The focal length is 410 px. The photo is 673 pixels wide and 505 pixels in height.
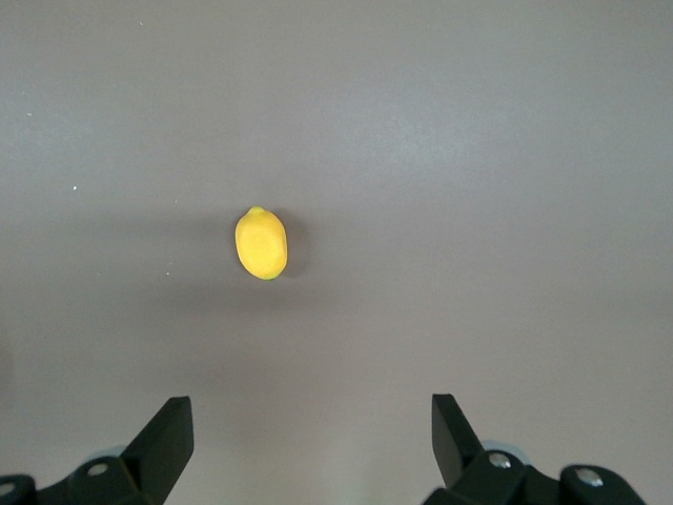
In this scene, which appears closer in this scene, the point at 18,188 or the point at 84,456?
the point at 18,188

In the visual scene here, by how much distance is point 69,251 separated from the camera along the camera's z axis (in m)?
0.540

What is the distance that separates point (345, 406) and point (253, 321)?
18.0 centimetres

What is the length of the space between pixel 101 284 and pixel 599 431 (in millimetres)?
736

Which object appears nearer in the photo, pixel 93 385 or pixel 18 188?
pixel 18 188

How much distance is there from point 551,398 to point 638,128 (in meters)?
0.375

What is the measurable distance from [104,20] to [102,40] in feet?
0.074

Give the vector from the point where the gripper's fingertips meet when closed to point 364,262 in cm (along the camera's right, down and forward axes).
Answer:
(4.4, -4.9, 37.5)

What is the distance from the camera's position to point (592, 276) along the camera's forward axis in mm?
540

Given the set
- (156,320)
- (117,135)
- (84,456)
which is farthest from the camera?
(84,456)

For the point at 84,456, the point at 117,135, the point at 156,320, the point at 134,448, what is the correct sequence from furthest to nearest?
the point at 84,456, the point at 156,320, the point at 117,135, the point at 134,448

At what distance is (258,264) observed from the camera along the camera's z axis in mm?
490

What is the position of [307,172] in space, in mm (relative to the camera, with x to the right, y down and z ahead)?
(-40, -104, 516)

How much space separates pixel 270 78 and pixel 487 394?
0.513 m

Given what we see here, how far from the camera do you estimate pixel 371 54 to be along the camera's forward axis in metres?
0.487

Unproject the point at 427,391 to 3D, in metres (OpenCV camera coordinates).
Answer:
(0.125, 0.195, 0.575)

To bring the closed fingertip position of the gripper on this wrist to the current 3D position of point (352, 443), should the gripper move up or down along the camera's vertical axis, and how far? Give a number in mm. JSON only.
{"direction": "down", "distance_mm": 217}

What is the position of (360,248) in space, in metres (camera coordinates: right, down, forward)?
(0.027, -0.007, 0.535)

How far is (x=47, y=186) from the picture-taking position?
523 millimetres

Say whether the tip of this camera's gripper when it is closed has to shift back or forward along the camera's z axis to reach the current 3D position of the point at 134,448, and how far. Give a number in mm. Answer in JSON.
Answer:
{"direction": "back", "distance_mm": 49}

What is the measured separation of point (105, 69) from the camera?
1.621 feet

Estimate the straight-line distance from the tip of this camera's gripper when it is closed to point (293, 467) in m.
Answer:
0.511

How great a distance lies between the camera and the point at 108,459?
0.109m

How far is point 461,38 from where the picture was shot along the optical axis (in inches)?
19.01

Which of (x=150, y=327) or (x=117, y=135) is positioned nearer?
(x=117, y=135)

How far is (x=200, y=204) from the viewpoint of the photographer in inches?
20.72

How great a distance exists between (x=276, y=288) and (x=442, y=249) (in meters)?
0.226
